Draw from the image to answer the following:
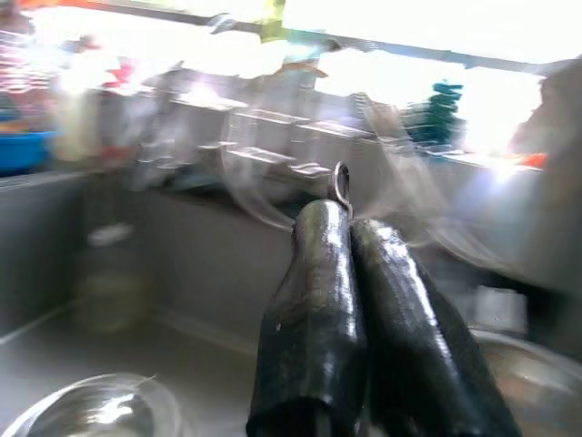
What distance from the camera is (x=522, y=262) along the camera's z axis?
1.255 ft

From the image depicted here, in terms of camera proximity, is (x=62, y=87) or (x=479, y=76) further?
(x=62, y=87)

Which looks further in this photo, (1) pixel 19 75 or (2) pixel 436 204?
(1) pixel 19 75

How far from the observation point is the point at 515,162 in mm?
452

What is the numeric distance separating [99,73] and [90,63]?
0.032 metres

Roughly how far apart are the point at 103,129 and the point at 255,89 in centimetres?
26.5

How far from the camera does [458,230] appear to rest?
1.321 ft

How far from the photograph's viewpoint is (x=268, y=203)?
0.514 meters

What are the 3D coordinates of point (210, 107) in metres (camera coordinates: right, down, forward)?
(-0.130, -0.168, 0.566)

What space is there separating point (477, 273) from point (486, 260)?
0.019 meters

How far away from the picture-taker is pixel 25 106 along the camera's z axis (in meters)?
0.584

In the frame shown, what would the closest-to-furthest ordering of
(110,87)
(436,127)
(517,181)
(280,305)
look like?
(280,305) < (436,127) < (517,181) < (110,87)

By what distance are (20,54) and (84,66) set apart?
99 mm

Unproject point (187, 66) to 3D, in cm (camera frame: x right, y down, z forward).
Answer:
(-17.1, -24.1, 58.4)

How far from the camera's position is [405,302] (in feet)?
0.198

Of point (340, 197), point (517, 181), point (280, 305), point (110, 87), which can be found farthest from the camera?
point (110, 87)

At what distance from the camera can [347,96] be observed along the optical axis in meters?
0.499

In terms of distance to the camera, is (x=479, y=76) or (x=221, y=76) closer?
(x=479, y=76)

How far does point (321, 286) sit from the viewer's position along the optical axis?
6.1cm

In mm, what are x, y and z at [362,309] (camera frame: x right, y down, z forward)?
(12, 16, 64)

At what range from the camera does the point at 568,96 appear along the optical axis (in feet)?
1.159

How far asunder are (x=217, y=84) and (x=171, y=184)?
0.579ft

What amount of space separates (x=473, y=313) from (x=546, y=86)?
0.242 meters
